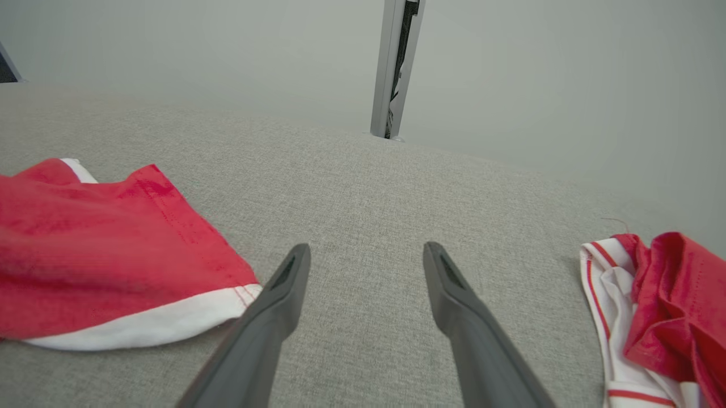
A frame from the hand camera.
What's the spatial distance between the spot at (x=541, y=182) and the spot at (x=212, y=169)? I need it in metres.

0.342

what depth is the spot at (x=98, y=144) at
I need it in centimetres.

25.2

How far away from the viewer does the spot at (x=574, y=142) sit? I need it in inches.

21.8

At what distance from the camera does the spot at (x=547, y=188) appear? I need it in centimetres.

30.6

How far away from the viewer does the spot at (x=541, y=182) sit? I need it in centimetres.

31.8

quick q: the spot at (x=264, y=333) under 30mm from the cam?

no

